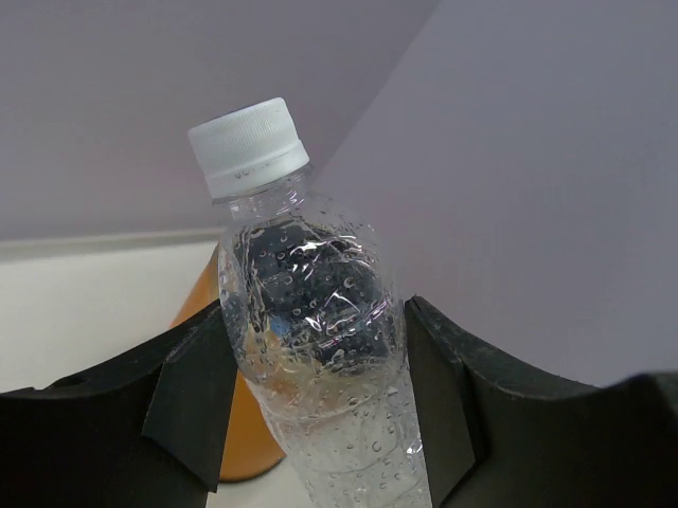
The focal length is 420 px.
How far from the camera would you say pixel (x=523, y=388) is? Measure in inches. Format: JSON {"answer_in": 2.7}
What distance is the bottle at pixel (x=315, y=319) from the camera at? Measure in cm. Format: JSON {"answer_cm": 12.1}
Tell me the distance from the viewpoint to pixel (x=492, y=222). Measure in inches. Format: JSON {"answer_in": 24.6}
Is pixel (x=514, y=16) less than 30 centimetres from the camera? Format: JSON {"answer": false}
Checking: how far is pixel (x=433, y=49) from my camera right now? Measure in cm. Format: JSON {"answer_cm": 65.6}
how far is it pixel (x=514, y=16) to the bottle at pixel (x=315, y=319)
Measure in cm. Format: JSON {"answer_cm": 62.4}
